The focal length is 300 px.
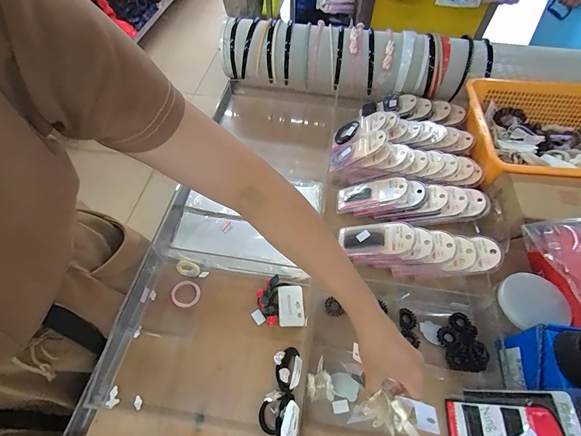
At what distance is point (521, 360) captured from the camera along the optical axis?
434 mm

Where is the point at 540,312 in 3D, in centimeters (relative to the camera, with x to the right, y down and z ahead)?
(38.1, 14.4, 46.0)

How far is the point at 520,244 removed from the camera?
577mm

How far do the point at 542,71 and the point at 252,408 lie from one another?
0.96 m

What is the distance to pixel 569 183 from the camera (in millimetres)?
536

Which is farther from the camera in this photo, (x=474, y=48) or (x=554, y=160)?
(x=474, y=48)

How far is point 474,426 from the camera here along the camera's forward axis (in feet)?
1.35

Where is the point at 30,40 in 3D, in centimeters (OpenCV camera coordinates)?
(-13.8, -9.4, 16.1)

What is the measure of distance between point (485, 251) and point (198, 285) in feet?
1.63

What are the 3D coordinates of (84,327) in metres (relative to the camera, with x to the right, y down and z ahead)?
(-0.275, 0.146, 0.404)

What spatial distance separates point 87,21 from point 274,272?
0.44m

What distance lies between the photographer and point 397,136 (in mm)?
671

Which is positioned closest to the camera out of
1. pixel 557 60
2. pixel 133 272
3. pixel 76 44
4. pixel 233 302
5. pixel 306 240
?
pixel 76 44

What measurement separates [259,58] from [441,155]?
1.653ft

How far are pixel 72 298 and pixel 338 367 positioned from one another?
0.38 m

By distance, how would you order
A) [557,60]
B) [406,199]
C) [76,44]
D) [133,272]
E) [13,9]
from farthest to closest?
[557,60], [406,199], [133,272], [76,44], [13,9]

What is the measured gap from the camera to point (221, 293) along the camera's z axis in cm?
54.2

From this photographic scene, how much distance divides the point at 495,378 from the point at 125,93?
577mm

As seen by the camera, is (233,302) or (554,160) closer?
(233,302)

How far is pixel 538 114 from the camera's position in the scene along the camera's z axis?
0.71 metres

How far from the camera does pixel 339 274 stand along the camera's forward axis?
13.94 inches

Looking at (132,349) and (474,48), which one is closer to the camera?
(132,349)

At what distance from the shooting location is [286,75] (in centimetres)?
77.4
